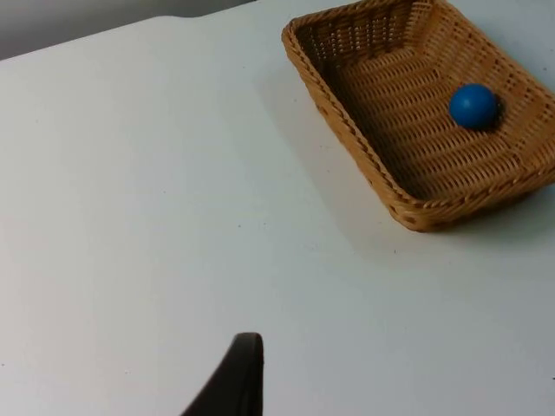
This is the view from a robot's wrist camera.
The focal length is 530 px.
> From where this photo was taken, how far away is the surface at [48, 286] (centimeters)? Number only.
44.2
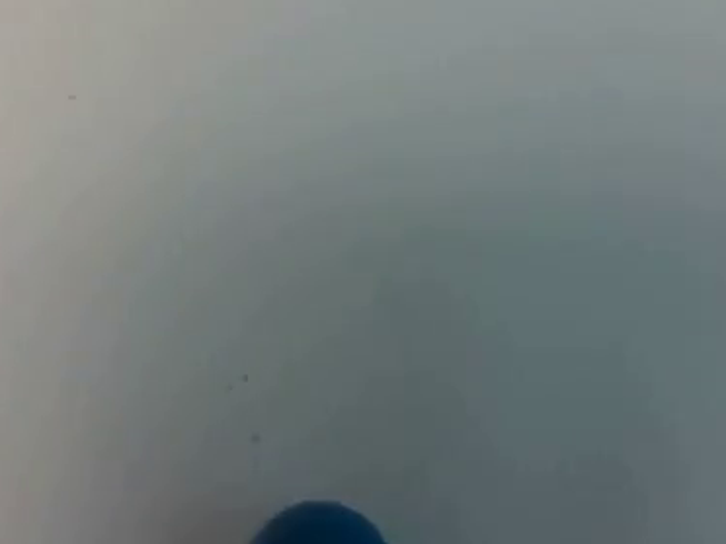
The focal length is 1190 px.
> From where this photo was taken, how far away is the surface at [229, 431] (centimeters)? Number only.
34.8
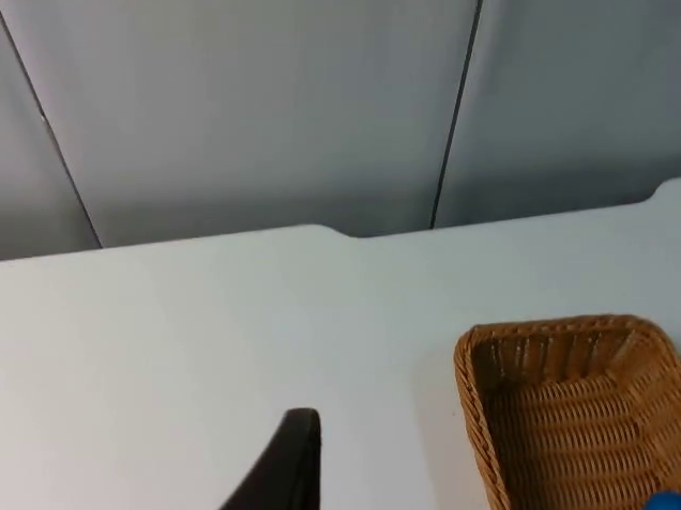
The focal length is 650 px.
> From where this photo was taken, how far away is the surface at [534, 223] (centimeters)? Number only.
70.9
